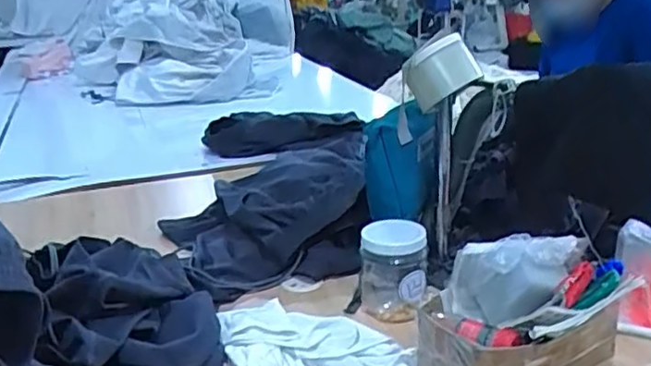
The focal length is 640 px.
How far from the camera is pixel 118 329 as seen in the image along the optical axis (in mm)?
794

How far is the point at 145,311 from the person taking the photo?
0.842m

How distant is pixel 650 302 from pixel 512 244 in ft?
0.745

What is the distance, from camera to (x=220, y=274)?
1.011 meters

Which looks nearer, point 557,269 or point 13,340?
point 13,340

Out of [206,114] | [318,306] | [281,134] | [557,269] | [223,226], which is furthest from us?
[206,114]

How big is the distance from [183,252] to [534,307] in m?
0.630

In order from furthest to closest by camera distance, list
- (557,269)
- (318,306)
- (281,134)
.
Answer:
(281,134) → (318,306) → (557,269)

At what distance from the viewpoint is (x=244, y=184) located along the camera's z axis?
1.118 m

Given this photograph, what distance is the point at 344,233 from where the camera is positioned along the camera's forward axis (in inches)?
40.37

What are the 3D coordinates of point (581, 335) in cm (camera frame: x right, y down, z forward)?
(28.9, 17.3, 72.9)

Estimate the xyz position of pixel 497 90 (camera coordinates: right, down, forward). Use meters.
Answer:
(0.227, -0.123, 0.862)

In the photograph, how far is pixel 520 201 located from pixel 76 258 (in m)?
0.686

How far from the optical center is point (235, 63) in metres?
2.079

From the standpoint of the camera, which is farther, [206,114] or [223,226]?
[206,114]

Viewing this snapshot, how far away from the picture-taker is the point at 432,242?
1047mm

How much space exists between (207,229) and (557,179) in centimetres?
58.8

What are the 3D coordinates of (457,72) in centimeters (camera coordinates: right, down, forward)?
(18.2, -15.2, 89.7)

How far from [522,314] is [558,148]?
0.351m

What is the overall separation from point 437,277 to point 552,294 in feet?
0.971

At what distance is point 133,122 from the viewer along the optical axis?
2.521 meters

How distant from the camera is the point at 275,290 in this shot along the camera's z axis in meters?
1.011

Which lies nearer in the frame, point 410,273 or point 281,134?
point 410,273
